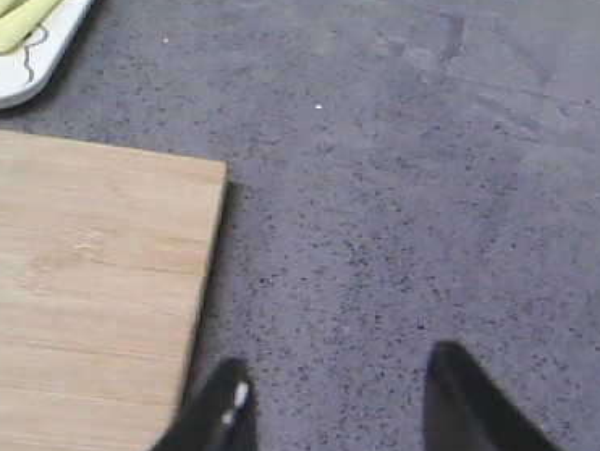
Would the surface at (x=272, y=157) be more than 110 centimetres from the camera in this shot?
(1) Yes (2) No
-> (2) No
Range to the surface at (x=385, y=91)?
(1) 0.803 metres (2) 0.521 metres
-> (2) 0.521 metres
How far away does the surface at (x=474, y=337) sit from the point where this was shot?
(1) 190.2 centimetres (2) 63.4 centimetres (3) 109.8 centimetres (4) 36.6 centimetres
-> (4) 36.6 centimetres
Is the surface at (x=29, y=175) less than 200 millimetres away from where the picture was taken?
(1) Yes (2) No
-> (2) No
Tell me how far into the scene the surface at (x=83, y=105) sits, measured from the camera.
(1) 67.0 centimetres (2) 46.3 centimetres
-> (2) 46.3 centimetres
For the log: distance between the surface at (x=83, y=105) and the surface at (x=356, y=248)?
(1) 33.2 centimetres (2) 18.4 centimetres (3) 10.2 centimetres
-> (2) 18.4 centimetres
